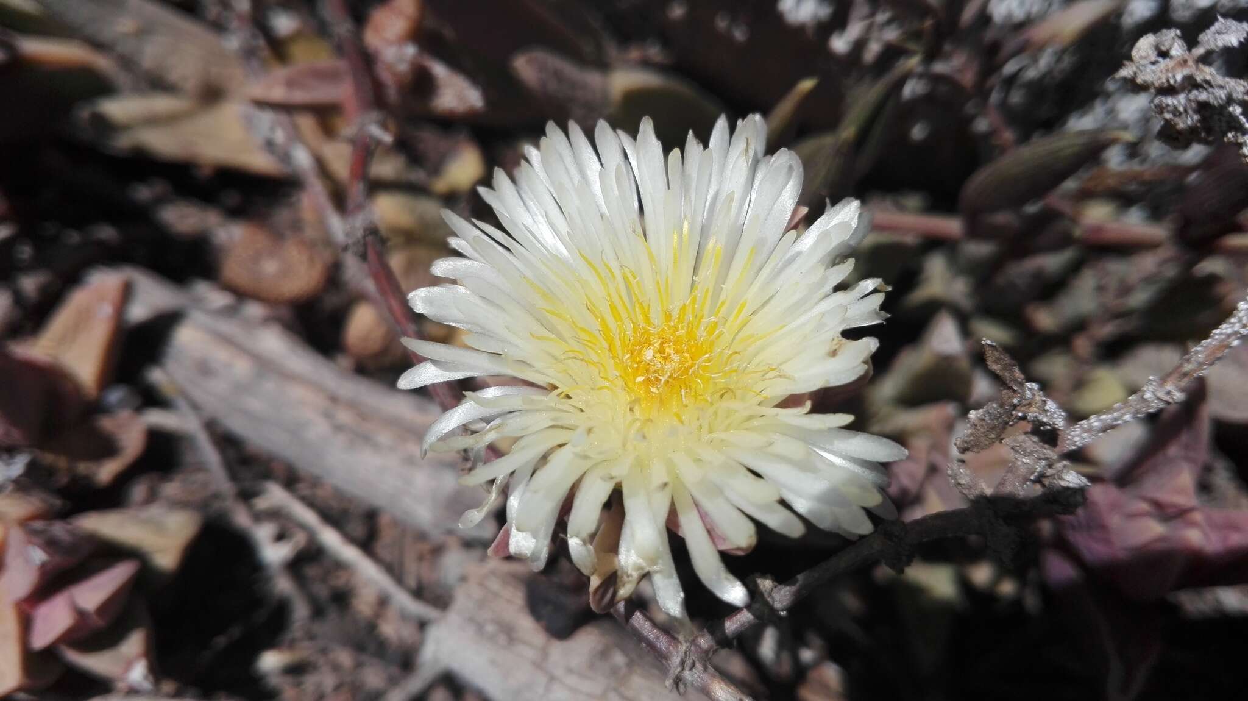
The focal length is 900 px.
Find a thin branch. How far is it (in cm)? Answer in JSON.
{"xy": [235, 499], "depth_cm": 9.8}
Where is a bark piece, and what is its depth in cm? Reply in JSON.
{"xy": [306, 408], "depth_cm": 9.8}
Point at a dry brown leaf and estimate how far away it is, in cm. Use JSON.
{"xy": [146, 533], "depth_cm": 8.6}
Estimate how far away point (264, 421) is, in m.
0.10
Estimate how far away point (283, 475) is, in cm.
10.1
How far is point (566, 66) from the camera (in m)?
0.10
